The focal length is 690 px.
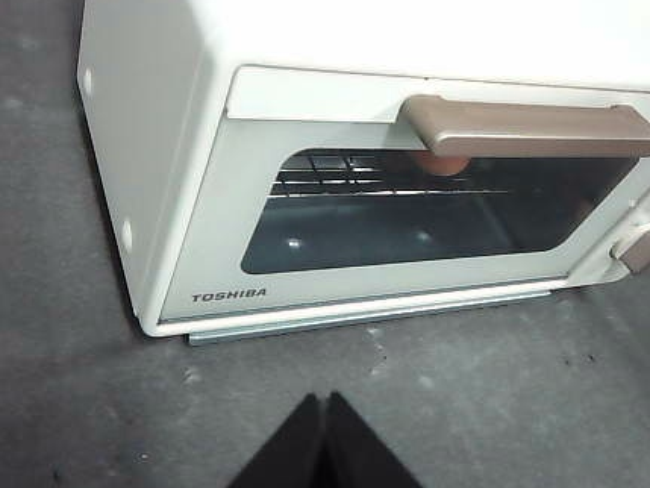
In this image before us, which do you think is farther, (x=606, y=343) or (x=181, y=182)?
(x=606, y=343)

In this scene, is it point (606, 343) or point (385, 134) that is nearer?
point (385, 134)

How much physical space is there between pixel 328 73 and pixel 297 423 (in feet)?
0.558

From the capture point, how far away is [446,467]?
394 millimetres

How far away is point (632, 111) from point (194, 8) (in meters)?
0.214

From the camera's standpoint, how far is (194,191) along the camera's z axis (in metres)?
0.279

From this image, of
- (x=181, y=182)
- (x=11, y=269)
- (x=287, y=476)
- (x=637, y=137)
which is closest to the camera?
(x=287, y=476)

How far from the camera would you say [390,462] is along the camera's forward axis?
0.092 m

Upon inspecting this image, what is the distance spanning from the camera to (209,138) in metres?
0.257

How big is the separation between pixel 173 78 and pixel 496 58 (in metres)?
0.133

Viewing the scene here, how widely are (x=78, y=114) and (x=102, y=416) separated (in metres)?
0.230

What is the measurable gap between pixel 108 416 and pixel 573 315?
1.127ft

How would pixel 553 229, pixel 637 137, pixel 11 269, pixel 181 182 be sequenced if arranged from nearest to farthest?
1. pixel 181 182
2. pixel 637 137
3. pixel 11 269
4. pixel 553 229

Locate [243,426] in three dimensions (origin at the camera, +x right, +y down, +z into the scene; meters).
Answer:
(-0.044, 0.098, 0.368)

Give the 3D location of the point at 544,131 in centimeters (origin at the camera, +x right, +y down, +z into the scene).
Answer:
(9.3, -4.8, 29.3)

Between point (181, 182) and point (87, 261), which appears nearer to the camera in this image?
point (181, 182)

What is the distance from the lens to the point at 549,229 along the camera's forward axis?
1.414ft

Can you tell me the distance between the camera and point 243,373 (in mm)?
389

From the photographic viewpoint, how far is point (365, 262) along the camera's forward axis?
1.258 ft

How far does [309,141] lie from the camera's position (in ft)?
0.917

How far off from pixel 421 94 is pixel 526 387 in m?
0.253

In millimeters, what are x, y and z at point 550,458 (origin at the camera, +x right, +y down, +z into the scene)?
(138, 132, 424)

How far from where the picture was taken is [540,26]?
1.066 ft
